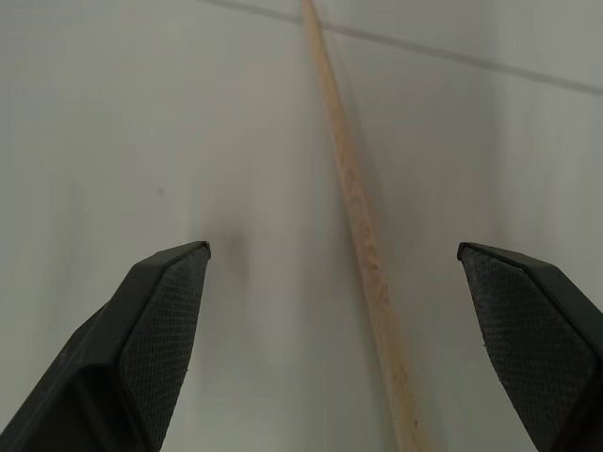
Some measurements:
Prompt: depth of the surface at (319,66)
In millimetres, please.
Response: Roughly 128mm from the viewpoint.

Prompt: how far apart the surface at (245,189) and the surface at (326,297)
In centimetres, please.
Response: Straight line: 4.0cm.

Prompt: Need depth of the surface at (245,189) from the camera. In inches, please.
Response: About 4.5in.

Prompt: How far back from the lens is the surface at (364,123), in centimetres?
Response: About 12.4cm from the camera.

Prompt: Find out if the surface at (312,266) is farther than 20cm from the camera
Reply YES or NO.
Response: NO

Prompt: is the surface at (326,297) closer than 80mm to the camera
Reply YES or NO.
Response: NO

